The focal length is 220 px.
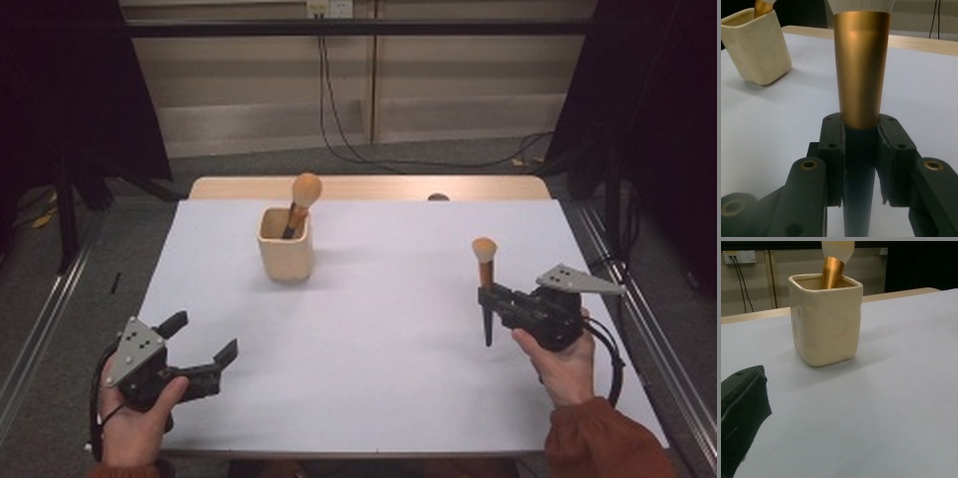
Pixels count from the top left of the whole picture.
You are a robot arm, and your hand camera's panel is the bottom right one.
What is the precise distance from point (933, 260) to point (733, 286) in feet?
4.134

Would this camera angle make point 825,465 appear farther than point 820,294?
No

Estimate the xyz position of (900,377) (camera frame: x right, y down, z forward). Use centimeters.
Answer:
(8.3, 2.5, 29.0)

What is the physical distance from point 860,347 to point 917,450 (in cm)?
19.2

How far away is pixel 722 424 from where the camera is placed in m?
0.063

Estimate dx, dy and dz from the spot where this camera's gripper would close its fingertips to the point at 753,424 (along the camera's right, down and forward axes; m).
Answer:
(-0.044, 0.016, -0.034)

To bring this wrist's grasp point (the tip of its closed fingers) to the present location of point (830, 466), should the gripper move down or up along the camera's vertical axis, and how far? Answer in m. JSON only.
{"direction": "down", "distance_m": 0.086}

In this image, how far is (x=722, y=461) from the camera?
0.062 metres

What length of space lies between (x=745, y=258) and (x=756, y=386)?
1.452 m

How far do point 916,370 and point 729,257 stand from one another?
1.340m

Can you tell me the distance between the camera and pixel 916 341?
1.241 feet

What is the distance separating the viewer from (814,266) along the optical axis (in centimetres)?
156.6

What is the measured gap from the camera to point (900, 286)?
4.988ft

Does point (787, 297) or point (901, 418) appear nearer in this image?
point (901, 418)

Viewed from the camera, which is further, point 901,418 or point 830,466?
point 901,418

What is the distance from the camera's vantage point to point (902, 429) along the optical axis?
0.719ft

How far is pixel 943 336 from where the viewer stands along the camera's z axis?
1.308ft

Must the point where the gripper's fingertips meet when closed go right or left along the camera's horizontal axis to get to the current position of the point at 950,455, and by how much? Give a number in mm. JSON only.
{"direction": "right", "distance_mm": 91}

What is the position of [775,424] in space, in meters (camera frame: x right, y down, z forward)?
(-0.065, 0.067, 0.221)

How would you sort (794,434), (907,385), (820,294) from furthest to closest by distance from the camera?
(907,385), (820,294), (794,434)

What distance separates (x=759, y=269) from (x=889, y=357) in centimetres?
131.9

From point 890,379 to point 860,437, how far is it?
0.102 metres

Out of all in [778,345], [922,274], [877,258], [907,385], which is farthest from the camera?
[877,258]

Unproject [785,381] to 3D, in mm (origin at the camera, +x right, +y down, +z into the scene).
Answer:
(-69, 29, 278)

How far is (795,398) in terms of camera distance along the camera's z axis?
9.98 inches

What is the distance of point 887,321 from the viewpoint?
0.445 metres

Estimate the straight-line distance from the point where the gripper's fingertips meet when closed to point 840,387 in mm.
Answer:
160
